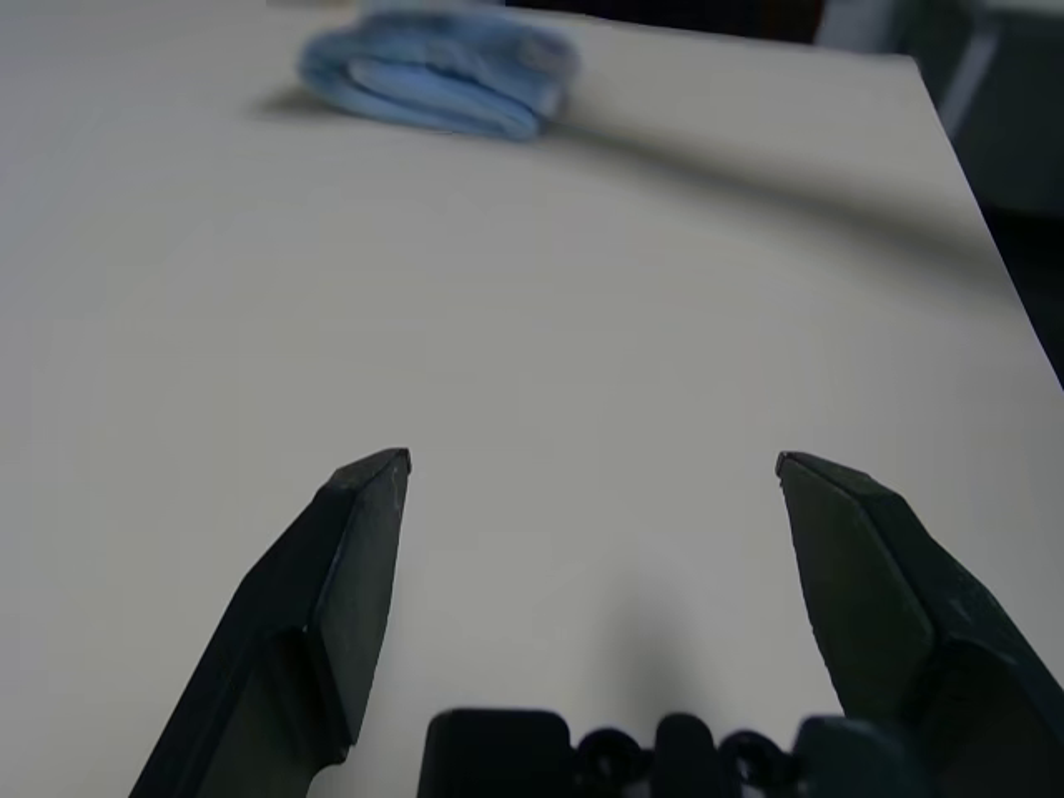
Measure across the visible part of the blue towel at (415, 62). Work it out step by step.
Real size ≈ 19.4 cm
Endpoints: (306, 46), (566, 86)
Size in the image = sqrt((566 - 306)^2 + (86 - 46)^2) = 263 px
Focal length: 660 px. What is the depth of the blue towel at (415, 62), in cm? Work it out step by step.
Distance = focal length * real size / size in the image = 660 * 19.4 / 263 = 48.7 cm
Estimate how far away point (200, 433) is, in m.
0.23
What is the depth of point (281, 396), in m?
0.25
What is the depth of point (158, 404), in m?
0.24
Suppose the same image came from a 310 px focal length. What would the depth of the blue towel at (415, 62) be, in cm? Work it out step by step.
Distance = focal length * real size / size in the image = 310 * 19.4 / 263 = 22.9 cm
